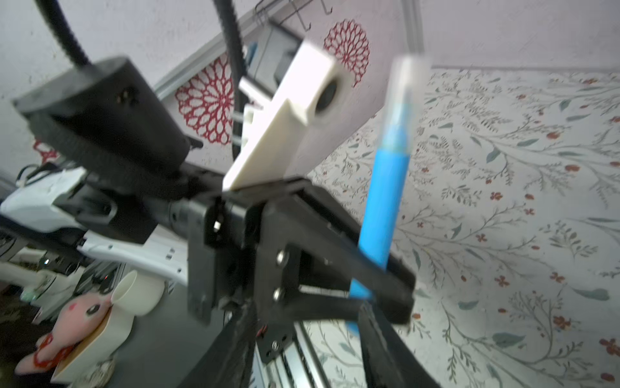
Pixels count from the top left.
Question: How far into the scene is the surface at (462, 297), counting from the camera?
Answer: 29.8 cm

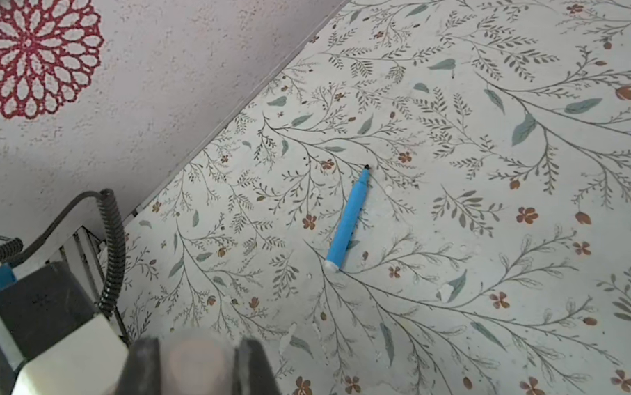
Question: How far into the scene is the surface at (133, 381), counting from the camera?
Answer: 8.1 cm

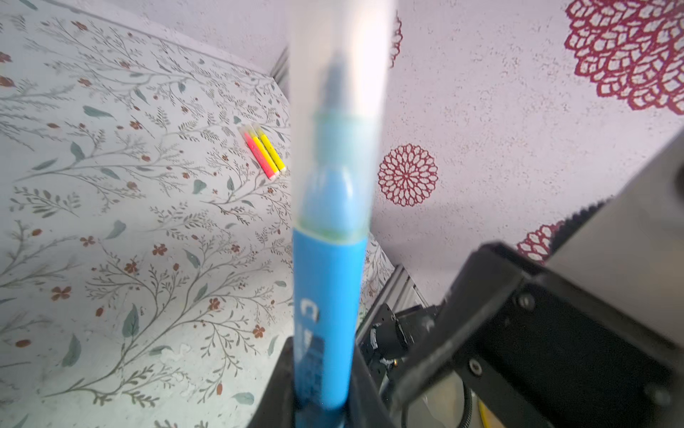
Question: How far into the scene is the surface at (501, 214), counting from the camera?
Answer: 59.9 cm

